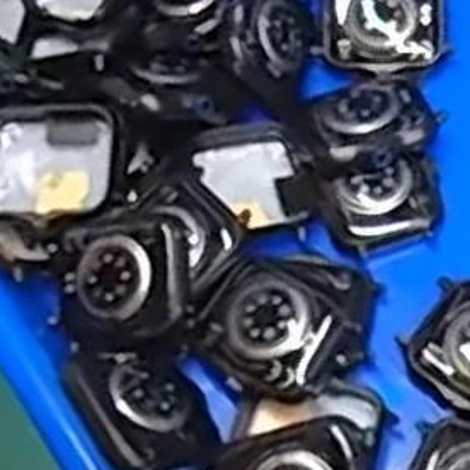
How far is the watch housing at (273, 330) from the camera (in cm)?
34.4
